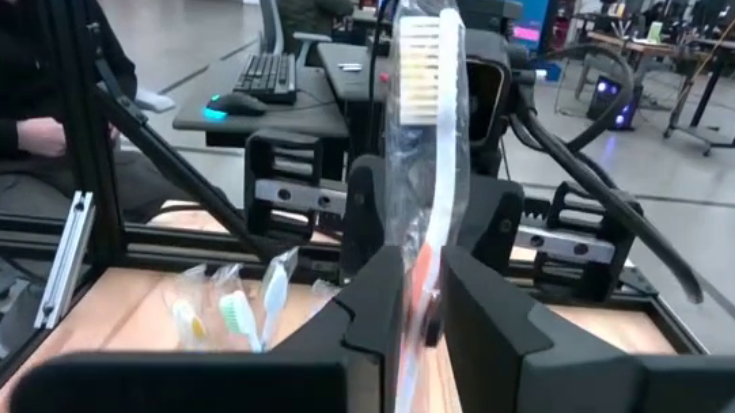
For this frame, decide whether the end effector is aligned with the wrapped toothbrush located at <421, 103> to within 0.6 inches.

No

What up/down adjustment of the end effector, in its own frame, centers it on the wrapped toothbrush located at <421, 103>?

Up: 1.4 inches

